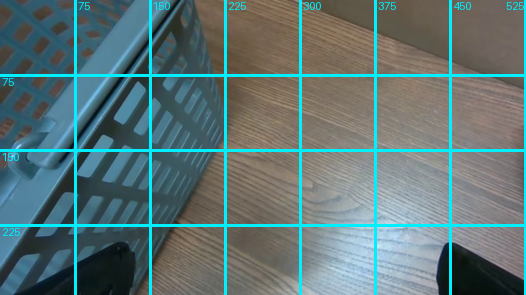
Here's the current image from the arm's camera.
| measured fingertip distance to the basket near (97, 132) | 107 millimetres |
